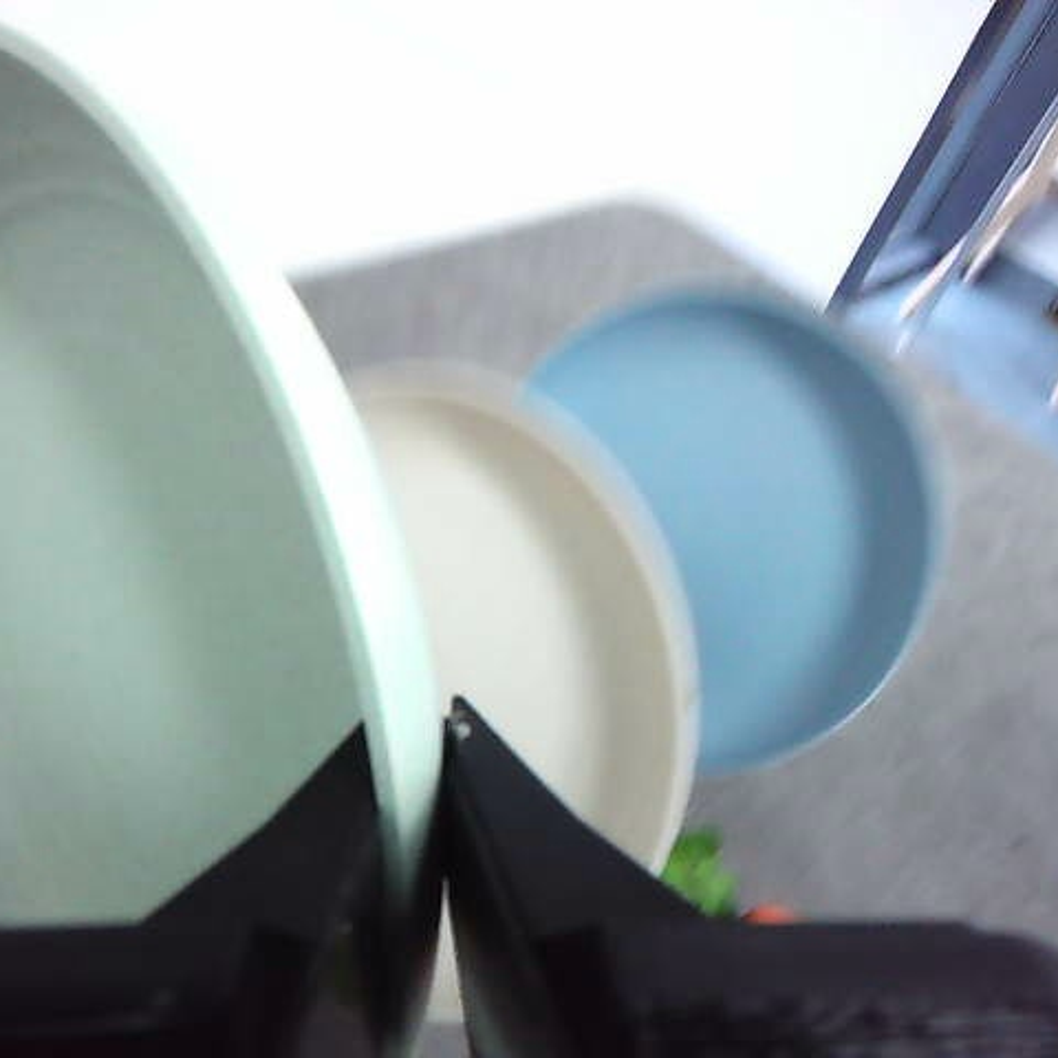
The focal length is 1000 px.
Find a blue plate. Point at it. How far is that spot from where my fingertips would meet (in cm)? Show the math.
Where the fingertips would meet: at (421, 732), depth ≈ 13.3 cm
Blue plate: at (765, 439), depth ≈ 43.2 cm
Forward = object depth - fingertip depth = 43.2 - 13.3 = 29.9 cm
Right of the fingertips ≈ 14.8 cm
Down from the fingertips ≈ -6.6 cm
Straight-line distance = √(forward² + right² + down²) = √(29.9² + 14.8² + (-6.6)²) = 34.0 cm
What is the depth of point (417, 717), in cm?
10.1
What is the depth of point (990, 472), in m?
0.728
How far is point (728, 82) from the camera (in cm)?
92.4
